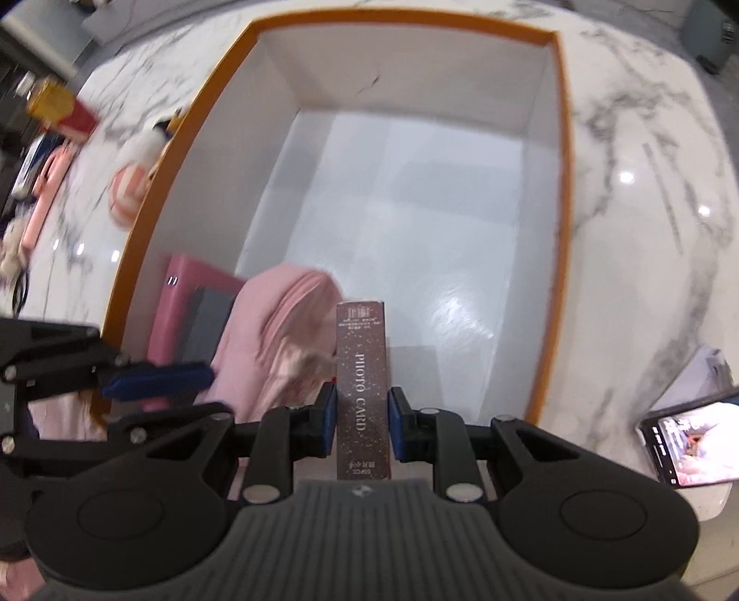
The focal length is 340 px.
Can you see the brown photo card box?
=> Yes.
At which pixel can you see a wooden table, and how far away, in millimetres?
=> This image doesn't seem to have a wooden table in it.
